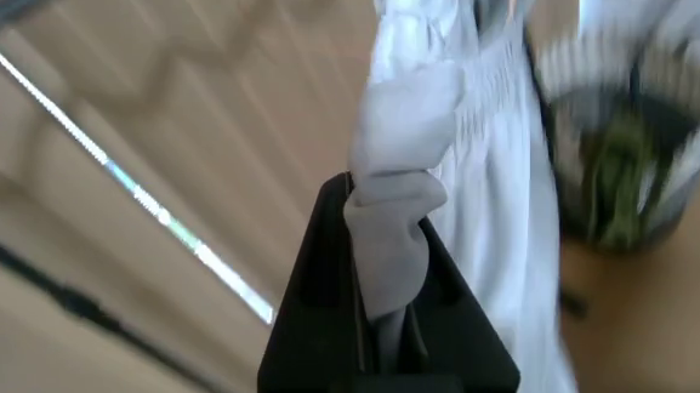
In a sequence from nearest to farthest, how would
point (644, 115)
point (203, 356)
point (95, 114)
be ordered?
point (95, 114), point (203, 356), point (644, 115)

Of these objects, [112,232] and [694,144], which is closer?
[112,232]

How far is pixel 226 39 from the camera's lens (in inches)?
26.60

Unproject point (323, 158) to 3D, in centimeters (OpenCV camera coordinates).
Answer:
(-6.4, -8.7, 91.2)

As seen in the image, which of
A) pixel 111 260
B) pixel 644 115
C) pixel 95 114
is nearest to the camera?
pixel 95 114

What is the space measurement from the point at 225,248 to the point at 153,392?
412 millimetres

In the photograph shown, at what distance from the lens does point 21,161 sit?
576 millimetres

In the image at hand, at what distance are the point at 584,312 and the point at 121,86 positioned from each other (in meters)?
1.20

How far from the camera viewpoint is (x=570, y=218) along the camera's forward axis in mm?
1118

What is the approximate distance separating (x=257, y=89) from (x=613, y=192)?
0.82 m

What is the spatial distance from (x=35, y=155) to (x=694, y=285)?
1.42 metres

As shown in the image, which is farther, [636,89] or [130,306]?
[636,89]

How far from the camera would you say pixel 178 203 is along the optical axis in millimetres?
706

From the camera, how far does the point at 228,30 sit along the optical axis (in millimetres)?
673

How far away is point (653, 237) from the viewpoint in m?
1.07

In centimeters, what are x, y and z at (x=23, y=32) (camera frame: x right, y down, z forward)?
(-41.6, -21.0, 49.0)

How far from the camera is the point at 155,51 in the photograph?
60.9cm

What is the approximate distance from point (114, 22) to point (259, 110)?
0.28m

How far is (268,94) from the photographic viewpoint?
76.8 cm

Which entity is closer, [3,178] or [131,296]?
[3,178]

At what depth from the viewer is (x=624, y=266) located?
1.13 m

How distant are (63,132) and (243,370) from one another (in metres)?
0.76

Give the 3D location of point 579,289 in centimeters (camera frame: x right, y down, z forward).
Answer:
(64.4, 26.2, 114.3)
